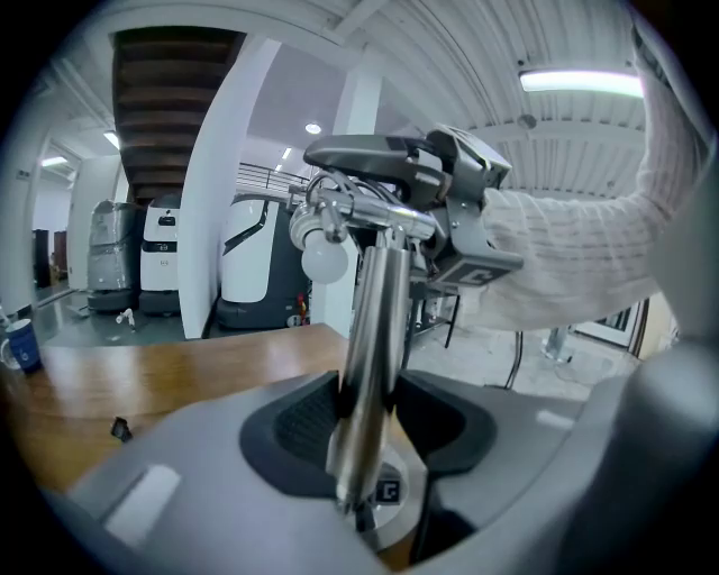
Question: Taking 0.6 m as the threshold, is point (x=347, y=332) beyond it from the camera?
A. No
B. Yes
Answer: B

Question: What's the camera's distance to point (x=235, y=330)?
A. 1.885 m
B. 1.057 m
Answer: B

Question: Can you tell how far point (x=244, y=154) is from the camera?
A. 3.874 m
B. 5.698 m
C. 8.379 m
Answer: A

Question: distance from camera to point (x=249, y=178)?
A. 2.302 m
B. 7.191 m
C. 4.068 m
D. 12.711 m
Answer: C

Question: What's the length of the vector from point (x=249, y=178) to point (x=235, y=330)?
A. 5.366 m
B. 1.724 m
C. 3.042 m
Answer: A

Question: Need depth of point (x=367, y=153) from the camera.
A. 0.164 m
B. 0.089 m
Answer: B

